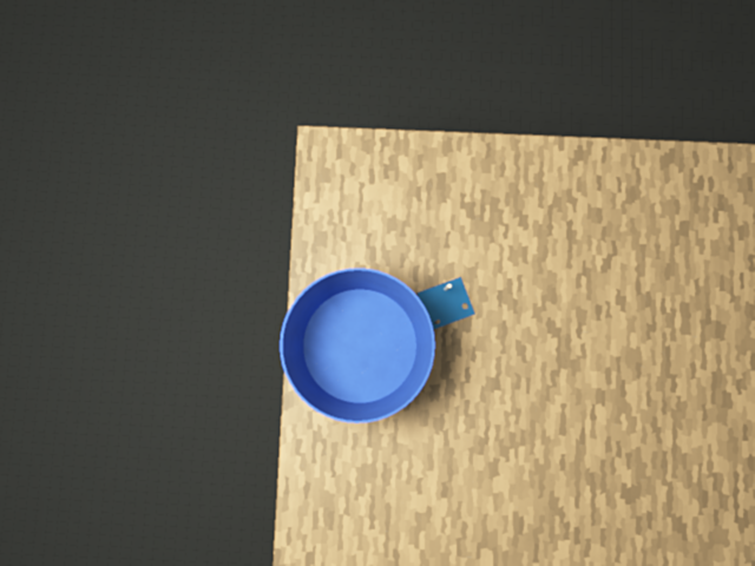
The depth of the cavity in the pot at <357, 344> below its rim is 13 cm.
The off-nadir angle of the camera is 6 degrees.
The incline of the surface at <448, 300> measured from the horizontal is 0 degrees.
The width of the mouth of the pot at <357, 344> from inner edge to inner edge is 21 cm.
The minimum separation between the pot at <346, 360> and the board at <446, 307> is 2 cm.
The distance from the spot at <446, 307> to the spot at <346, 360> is 18 cm.
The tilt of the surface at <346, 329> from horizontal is 0 degrees.
